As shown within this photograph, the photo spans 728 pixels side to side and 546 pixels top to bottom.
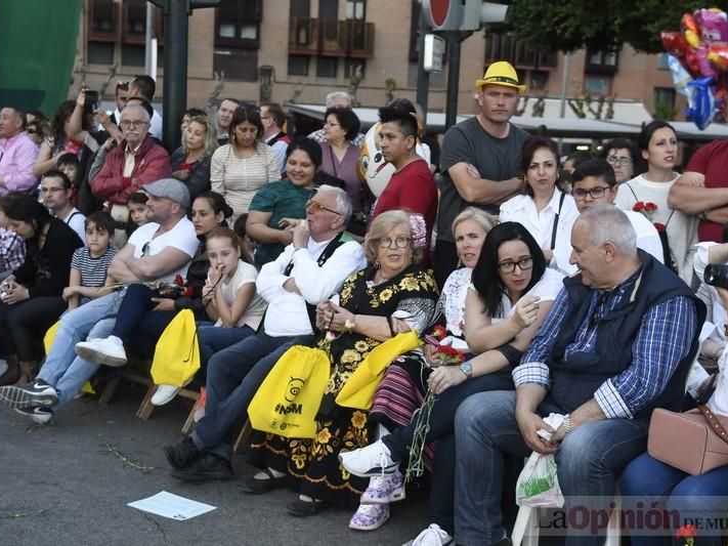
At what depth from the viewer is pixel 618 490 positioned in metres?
4.65

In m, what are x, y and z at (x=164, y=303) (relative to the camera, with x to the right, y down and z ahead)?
(-1.30, 0.20, 7.40)

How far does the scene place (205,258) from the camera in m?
7.57

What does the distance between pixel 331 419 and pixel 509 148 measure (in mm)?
2013

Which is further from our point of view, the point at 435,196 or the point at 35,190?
the point at 35,190

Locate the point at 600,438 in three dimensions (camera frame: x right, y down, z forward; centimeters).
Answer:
(97, 68, 463)

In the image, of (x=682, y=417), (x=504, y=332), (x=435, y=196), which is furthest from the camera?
(x=435, y=196)

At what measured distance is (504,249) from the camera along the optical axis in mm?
5435

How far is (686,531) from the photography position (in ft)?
13.6

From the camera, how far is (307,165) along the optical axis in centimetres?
764

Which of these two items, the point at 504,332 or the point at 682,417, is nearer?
the point at 682,417

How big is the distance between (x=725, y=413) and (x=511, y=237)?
1386mm

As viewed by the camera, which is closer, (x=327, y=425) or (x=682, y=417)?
(x=682, y=417)

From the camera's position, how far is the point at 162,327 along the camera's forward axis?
726 cm

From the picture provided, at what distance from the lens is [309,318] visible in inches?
254

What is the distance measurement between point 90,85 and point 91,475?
106 feet

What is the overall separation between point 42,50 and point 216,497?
760cm

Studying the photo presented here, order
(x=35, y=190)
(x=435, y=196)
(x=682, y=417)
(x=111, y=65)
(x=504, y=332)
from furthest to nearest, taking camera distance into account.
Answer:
1. (x=111, y=65)
2. (x=35, y=190)
3. (x=435, y=196)
4. (x=504, y=332)
5. (x=682, y=417)

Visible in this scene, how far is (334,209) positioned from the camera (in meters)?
6.64

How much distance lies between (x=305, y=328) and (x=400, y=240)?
84 cm

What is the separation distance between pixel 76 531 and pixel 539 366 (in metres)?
2.33

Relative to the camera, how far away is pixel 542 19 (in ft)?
72.9

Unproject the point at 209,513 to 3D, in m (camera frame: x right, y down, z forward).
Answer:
(-0.78, 1.22, 5.73)
